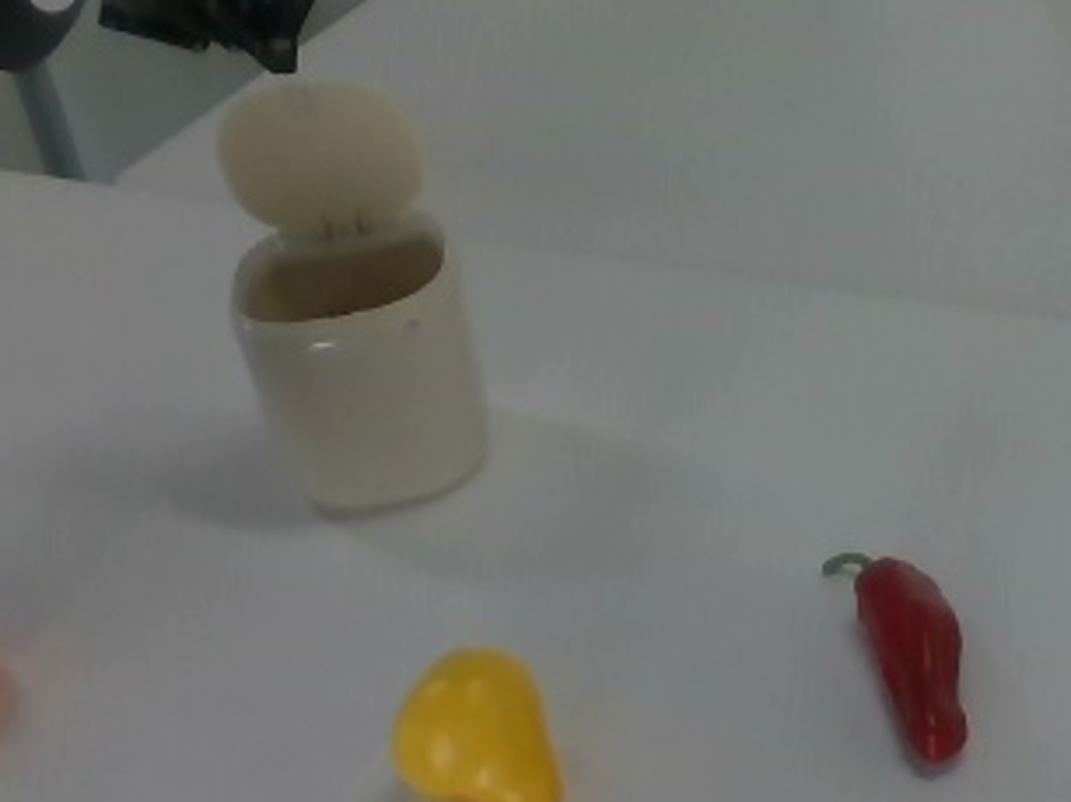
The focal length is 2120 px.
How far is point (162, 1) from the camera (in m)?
1.07
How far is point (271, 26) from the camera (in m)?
1.16
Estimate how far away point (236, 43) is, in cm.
117.1
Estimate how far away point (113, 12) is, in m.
1.14
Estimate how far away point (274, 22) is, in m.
1.15
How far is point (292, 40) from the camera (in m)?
1.19
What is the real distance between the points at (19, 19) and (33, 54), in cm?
2.6
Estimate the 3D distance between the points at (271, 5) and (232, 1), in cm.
3.8
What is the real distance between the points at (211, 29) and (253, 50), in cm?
3.9
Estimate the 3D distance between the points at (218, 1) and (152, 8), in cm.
4.2
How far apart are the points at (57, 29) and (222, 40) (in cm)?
23.6
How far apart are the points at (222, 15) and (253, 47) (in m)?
0.06
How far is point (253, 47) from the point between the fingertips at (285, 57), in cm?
3.3
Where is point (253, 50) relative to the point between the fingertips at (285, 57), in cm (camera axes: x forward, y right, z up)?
-3.1, -1.0, -0.1
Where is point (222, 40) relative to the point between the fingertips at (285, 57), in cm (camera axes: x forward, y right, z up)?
-4.7, -2.4, 0.2
